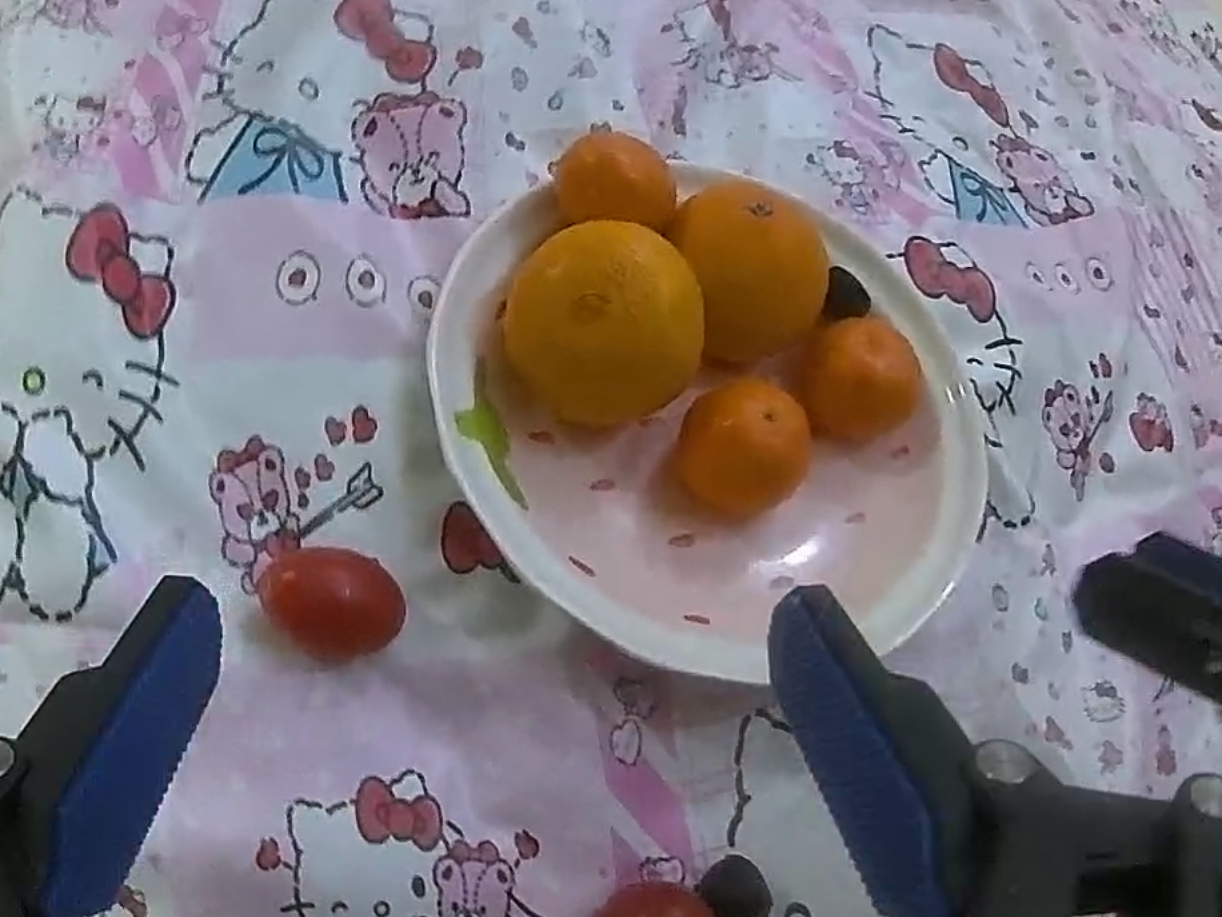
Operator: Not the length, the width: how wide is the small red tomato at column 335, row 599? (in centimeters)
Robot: About 3.7 centimeters.
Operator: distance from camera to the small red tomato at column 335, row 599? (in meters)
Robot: Roughly 0.205 meters from the viewpoint.
